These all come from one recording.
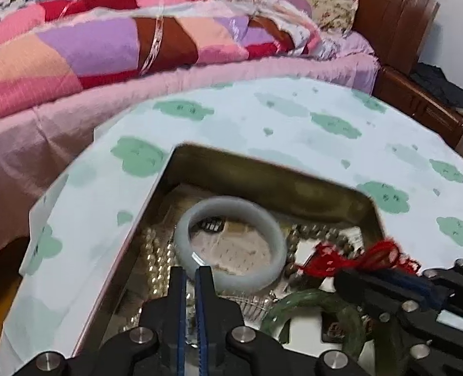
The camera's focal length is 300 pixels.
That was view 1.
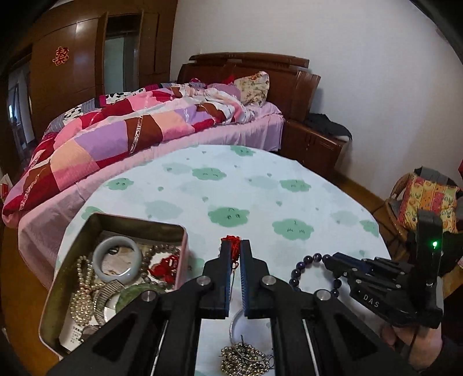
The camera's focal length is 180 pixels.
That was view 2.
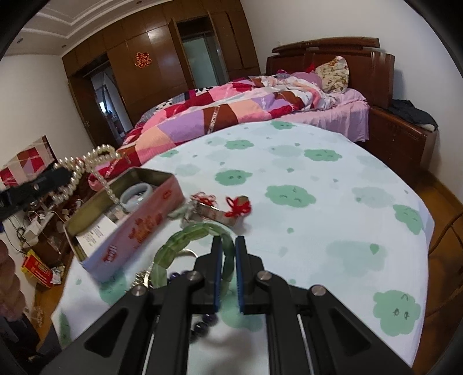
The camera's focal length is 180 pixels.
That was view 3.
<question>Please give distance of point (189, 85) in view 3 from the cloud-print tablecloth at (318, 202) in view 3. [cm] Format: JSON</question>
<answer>{"answer_cm": 327.8}</answer>
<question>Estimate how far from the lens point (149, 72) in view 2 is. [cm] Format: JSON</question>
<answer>{"answer_cm": 228.7}</answer>
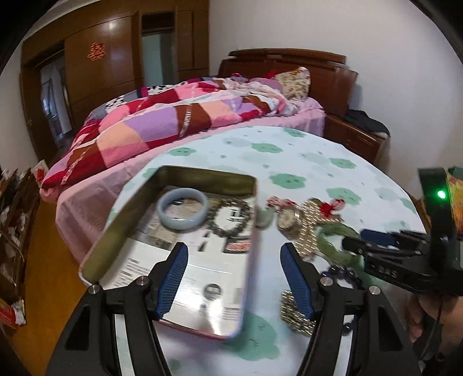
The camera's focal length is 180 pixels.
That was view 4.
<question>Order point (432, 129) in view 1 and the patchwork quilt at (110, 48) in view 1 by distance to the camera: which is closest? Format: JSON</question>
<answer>{"answer": "patchwork quilt at (110, 48) in view 1"}</answer>
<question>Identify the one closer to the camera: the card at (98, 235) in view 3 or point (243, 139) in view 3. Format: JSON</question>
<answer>{"answer": "card at (98, 235) in view 3"}</answer>
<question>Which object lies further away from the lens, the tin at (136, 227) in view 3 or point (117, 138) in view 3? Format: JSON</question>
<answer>{"answer": "point (117, 138) in view 3"}</answer>
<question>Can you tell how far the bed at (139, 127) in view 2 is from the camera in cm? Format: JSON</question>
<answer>{"answer_cm": 70.9}</answer>
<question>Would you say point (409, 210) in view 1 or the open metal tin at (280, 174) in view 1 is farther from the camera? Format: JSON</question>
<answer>{"answer": "point (409, 210) in view 1"}</answer>
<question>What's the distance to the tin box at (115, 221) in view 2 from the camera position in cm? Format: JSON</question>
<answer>{"answer_cm": 20.7}</answer>
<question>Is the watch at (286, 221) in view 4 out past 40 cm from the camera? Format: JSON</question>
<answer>{"answer": false}</answer>
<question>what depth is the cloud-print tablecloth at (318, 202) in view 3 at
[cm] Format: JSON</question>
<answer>{"answer_cm": 20.8}</answer>
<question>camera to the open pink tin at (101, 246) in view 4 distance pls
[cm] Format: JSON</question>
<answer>{"answer_cm": 14.3}</answer>
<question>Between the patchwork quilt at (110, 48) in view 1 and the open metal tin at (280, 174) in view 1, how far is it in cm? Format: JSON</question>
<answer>{"answer_cm": 63.1}</answer>
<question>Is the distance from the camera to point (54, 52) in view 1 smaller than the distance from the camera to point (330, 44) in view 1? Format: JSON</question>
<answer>{"answer": true}</answer>
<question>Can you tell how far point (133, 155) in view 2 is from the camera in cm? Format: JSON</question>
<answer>{"answer_cm": 69.3}</answer>
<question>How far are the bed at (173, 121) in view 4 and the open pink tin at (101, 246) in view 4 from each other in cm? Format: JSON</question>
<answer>{"answer_cm": 75.1}</answer>
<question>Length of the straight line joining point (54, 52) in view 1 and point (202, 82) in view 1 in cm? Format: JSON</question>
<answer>{"answer_cm": 40.2}</answer>
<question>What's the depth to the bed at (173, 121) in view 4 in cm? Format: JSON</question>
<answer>{"answer_cm": 75.2}</answer>
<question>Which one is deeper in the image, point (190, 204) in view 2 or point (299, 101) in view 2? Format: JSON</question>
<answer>{"answer": "point (299, 101) in view 2"}</answer>
